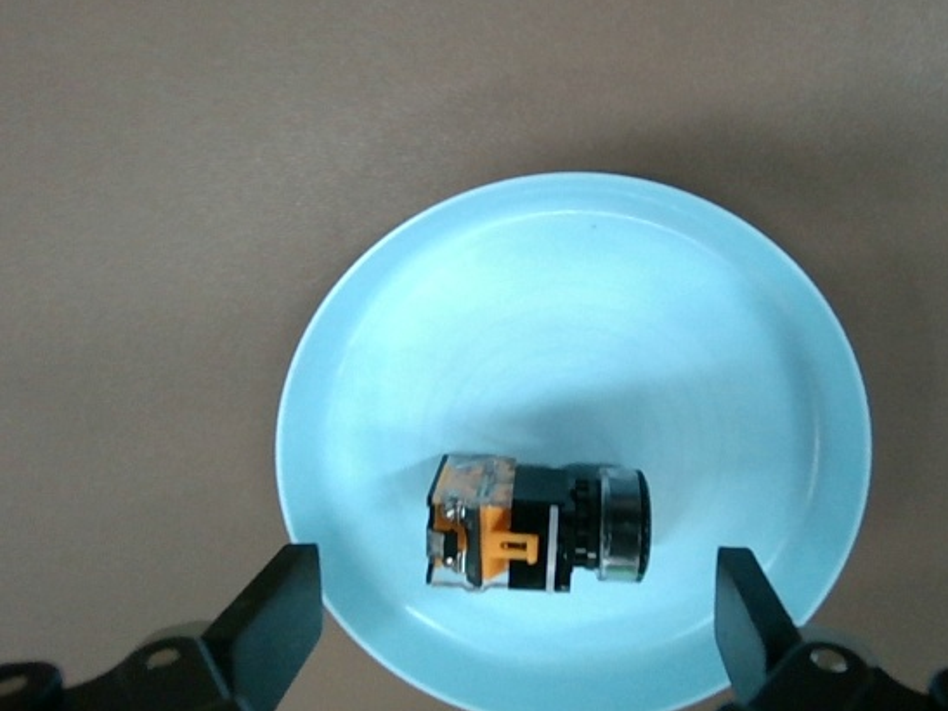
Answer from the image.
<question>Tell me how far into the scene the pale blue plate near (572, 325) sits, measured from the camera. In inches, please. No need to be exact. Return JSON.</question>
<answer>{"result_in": 8}</answer>
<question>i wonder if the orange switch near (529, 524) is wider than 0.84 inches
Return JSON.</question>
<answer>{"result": true}</answer>
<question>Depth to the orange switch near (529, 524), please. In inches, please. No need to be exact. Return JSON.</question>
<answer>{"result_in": 8}</answer>
